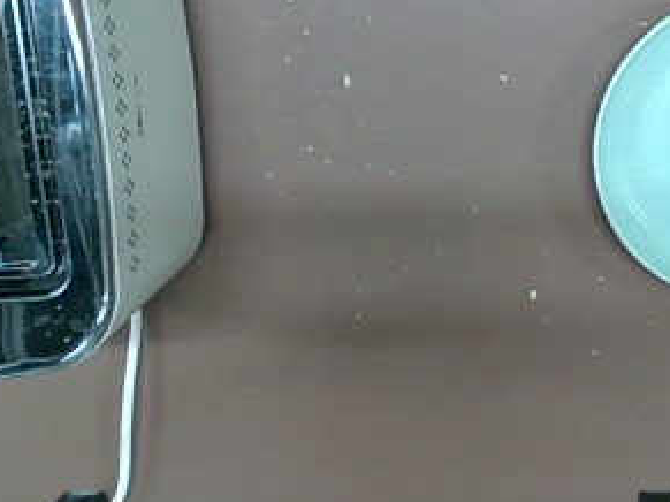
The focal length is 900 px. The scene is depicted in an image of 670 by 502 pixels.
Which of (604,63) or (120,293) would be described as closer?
(120,293)

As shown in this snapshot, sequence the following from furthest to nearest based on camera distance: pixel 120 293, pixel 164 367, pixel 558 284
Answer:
1. pixel 164 367
2. pixel 558 284
3. pixel 120 293

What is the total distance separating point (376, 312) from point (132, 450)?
201mm

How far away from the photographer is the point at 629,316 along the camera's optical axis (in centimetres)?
59.1

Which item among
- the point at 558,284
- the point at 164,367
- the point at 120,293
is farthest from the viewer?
the point at 164,367

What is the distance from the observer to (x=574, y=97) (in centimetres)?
55.8

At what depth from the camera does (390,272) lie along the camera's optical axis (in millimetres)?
603

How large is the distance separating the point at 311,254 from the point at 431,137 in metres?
0.113

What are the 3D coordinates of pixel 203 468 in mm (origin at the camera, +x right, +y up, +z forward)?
(-90, -152, 657)

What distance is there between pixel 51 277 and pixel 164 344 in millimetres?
208

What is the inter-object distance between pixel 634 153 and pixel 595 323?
0.120m

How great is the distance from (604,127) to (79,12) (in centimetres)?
31.8

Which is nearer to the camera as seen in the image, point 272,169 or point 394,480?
point 272,169

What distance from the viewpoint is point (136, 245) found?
1.541ft

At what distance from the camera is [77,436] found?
662 mm

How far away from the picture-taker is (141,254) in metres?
0.474

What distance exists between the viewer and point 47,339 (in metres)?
0.443

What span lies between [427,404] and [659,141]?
0.238 meters

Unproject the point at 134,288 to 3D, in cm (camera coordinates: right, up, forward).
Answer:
(-10.1, -1.8, 47.3)

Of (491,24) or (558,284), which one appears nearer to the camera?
(491,24)

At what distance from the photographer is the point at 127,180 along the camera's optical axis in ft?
1.486

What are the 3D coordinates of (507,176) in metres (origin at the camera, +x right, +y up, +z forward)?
(0.114, 0.049, 0.577)

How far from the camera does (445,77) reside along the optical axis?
56.6 cm
